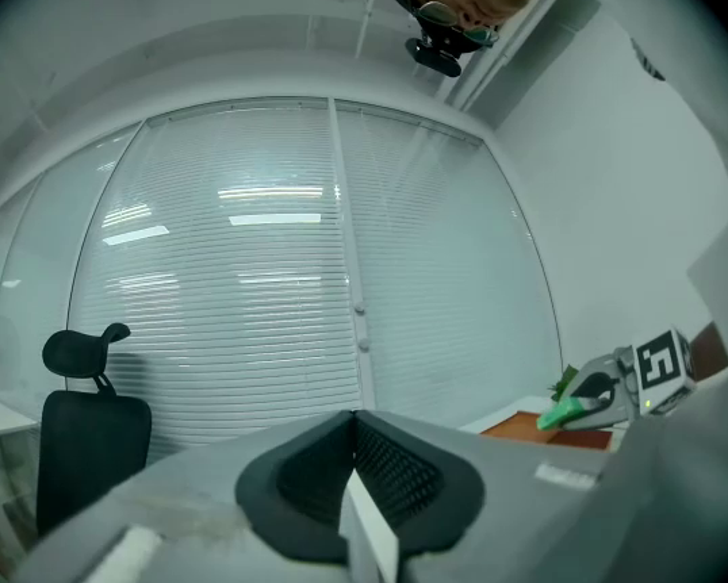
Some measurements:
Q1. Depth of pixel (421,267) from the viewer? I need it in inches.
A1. 28 in, roughly.

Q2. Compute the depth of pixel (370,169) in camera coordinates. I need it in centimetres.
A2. Pixel (370,169) sits about 76 cm away.

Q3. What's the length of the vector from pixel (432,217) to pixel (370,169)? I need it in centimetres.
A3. approx 31 cm

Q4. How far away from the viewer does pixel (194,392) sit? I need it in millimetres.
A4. Roughly 401 mm.

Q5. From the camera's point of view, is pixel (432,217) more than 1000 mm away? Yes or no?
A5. no

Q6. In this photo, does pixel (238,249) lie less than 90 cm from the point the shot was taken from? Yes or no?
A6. yes

